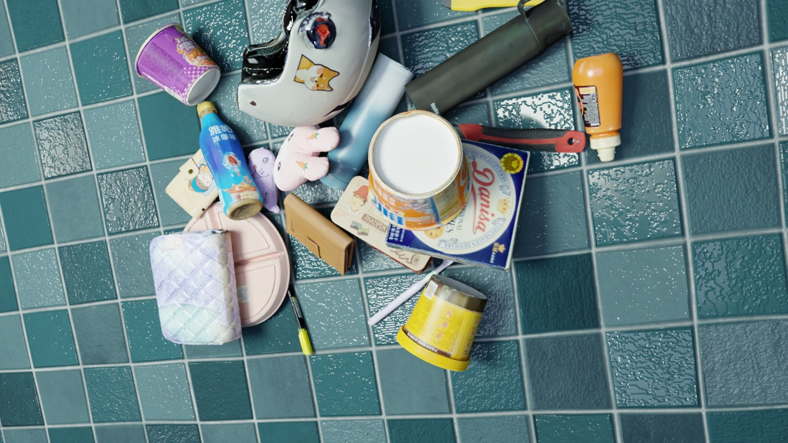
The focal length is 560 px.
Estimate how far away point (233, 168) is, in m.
0.908
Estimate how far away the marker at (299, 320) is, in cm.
98.6
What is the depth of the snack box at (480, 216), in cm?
83.0
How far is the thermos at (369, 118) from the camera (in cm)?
88.4
